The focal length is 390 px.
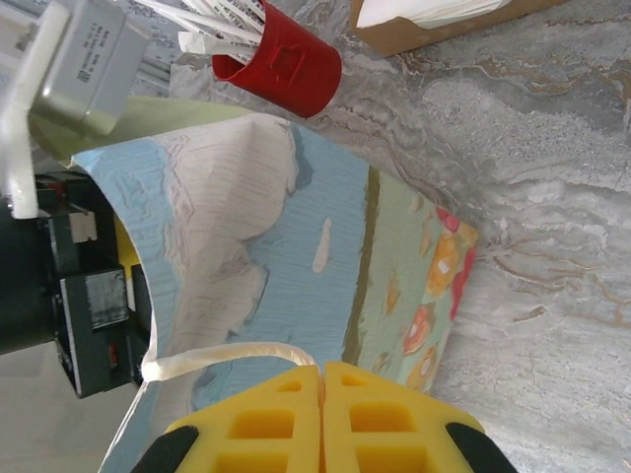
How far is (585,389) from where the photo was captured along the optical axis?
25.6 centimetres

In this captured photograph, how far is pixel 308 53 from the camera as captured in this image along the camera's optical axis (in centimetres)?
41.0

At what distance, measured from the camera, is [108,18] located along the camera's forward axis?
13.7 cm

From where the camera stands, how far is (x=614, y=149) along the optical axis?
26.0 centimetres

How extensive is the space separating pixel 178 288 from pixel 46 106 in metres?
0.082

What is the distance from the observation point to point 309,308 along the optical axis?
161 mm

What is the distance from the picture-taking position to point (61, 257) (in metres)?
0.123

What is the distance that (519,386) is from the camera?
0.930 ft

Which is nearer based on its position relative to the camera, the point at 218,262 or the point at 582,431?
the point at 218,262

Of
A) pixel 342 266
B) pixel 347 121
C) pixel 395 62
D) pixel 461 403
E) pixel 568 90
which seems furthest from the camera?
pixel 347 121

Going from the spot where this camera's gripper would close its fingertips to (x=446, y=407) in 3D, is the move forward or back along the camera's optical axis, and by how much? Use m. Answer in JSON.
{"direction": "back", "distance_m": 0.025}

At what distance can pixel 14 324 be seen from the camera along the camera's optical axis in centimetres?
12.6

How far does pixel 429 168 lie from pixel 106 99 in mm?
283

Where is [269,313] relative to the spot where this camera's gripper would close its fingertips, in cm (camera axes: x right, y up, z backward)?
(-1.9, 0.7, -5.0)

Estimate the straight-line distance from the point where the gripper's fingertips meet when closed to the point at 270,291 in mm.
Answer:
55

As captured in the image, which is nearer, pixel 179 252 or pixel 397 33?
pixel 179 252

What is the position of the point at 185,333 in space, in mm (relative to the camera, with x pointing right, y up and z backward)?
(-40, -29, -117)

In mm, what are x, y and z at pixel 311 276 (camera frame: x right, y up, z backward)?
(-2, -16, -159)

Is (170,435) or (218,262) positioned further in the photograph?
(218,262)

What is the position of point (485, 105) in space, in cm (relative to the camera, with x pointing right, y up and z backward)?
(14.4, 11.2, -32.6)

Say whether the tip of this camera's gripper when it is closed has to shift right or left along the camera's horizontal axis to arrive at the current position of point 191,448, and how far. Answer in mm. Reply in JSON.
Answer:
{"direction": "left", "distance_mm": 20}

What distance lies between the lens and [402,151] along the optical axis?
37.9 centimetres

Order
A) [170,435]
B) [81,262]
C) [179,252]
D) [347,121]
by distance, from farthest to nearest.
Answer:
1. [347,121]
2. [81,262]
3. [179,252]
4. [170,435]

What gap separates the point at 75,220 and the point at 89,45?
0.205ft

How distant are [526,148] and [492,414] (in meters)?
0.208

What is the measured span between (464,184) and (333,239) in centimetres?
20.9

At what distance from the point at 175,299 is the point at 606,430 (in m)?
0.284
